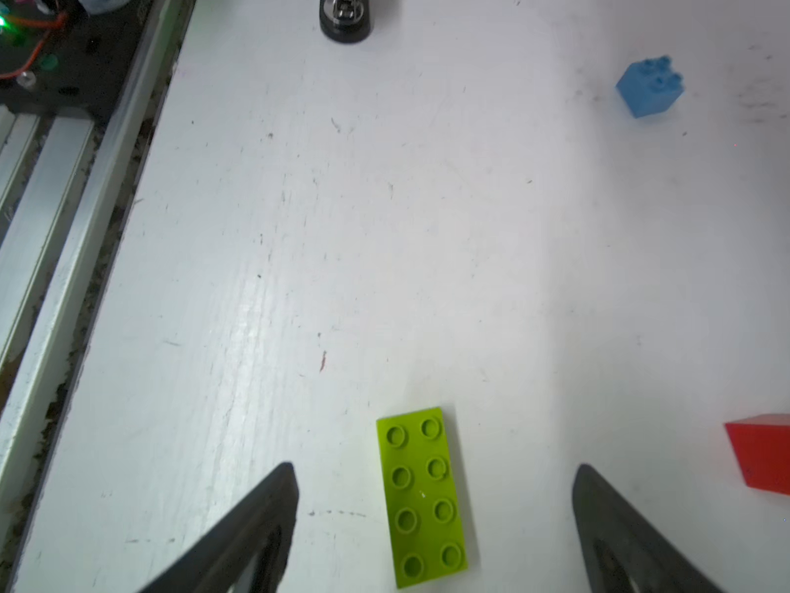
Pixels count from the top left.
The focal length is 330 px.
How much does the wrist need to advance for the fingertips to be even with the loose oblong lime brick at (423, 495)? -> Around 3.8 centimetres forward.
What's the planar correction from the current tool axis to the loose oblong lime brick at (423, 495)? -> Move the gripper 0.2 centimetres left and 6.0 centimetres down.
